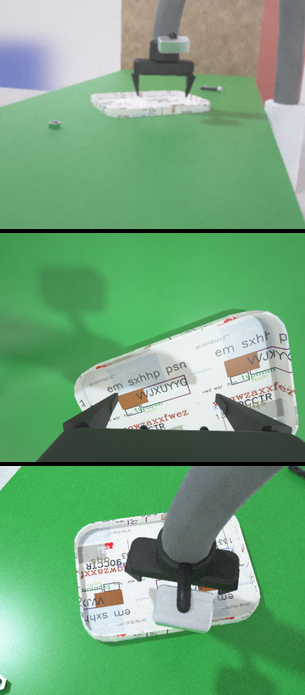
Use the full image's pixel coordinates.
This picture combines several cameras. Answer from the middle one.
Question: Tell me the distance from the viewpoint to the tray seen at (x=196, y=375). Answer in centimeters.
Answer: Estimated at 13.8 cm.

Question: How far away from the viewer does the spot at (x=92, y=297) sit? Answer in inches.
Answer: 4.9 in.

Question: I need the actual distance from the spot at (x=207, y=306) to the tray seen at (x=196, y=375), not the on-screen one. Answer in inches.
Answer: I'd say 3.3 in.

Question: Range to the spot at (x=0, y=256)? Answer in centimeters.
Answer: 11.9 cm from the camera.

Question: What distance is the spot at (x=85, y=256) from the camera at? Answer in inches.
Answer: Approximately 4.6 in.

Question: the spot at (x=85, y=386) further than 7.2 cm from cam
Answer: Yes.

